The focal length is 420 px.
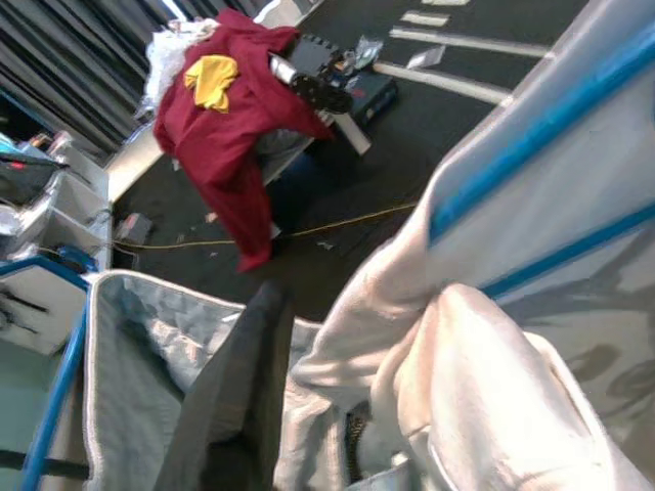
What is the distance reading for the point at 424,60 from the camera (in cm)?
142.6

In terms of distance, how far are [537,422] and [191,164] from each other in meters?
1.09

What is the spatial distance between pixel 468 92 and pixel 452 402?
1.27 metres

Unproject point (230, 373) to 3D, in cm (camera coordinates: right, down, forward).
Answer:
(-1.6, 2.2, 6.9)

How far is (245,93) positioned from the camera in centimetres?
108.5

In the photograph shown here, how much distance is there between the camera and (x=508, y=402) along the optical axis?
10.0cm

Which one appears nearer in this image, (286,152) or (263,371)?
(263,371)

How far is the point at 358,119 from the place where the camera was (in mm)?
1346

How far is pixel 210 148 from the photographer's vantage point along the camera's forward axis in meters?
1.07

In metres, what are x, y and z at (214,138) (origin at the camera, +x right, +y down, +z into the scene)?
(-0.292, -0.272, 1.070)

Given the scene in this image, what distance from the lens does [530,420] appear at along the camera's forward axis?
95 mm

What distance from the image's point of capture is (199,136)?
1.08 meters

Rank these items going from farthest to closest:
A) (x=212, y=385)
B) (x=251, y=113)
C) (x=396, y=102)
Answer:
1. (x=396, y=102)
2. (x=251, y=113)
3. (x=212, y=385)

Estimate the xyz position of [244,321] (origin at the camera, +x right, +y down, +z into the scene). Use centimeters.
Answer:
(-1.6, 1.5, 8.2)

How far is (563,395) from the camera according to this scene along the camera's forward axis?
97 millimetres

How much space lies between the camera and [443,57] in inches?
54.55

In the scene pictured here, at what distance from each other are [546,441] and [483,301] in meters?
0.04

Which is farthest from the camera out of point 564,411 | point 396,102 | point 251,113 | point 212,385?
point 396,102

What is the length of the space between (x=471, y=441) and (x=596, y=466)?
0.03m

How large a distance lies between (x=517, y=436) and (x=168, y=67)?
1553mm

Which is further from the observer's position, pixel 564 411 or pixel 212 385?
pixel 564 411

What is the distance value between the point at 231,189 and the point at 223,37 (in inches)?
20.87

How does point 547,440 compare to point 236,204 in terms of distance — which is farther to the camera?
point 236,204
